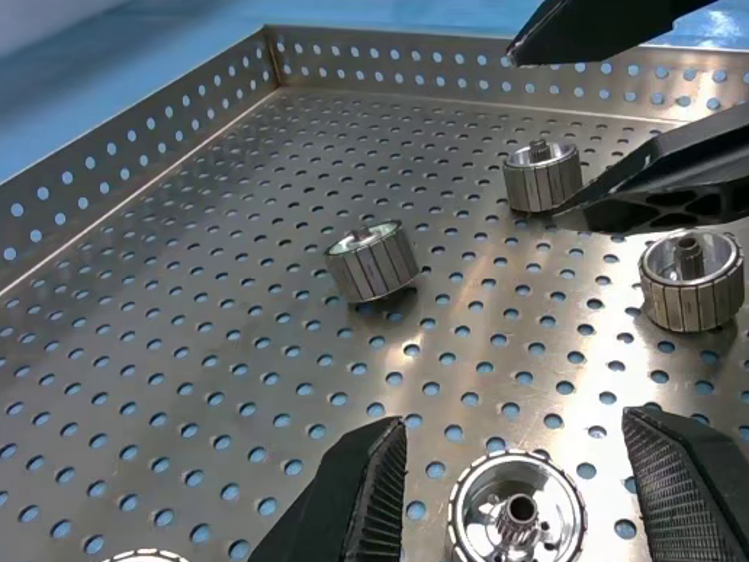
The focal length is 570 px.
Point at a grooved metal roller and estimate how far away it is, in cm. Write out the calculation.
Location: (542, 173)
Opposite edges: (504, 175), (581, 175)
Apparent size = 581 - 504 = 77 px
Actual size ≈ 3.7 cm
Depth = focal length × actual size / apparent size = 570 × 3.7 / 77 = 27.4 cm
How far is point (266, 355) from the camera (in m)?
0.227
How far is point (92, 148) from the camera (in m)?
0.302
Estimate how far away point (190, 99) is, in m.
0.349
